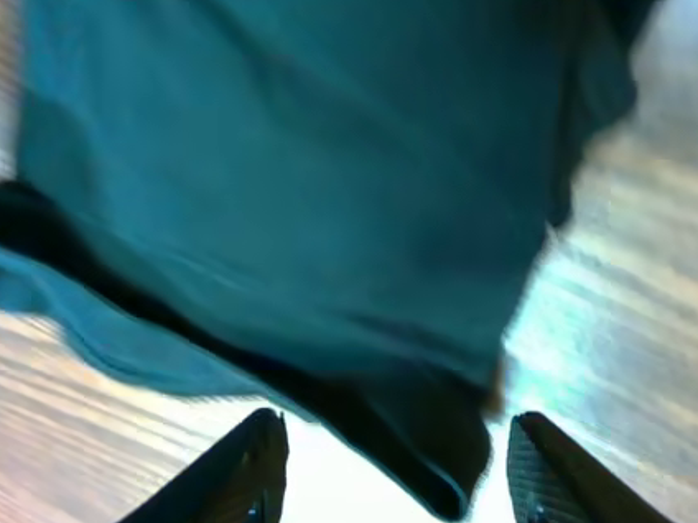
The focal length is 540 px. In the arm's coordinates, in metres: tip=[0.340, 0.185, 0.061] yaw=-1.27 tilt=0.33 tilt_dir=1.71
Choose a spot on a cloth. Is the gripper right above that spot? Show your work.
Cloth: at (313, 114)
Spot straight below the gripper: (469, 283)
Offset right in the image ~ -0.047 m
Offset up in the image ~ 0.046 m
Image right, in the arm's axes = (cos(yaw), sin(yaw)) = (cos(-1.27), sin(-1.27)) = (0.296, -0.955)
Image up, in the arm's axes = (-sin(yaw), cos(yaw)) = (0.955, 0.296)
Move = offset right * image right + offset up * image up = -0.047 * (0.296, -0.955) + 0.046 * (0.955, 0.296) = (0.030, 0.059) m
Target = tip + move = (0.340, 0.185) + (0.030, 0.059) = (0.370, 0.244) m
Length of the move = sqrt(0.030**2 + 0.059**2) = 0.066 m
Lined up (within 0.02 m)? 0.066 >= 0.02, so no
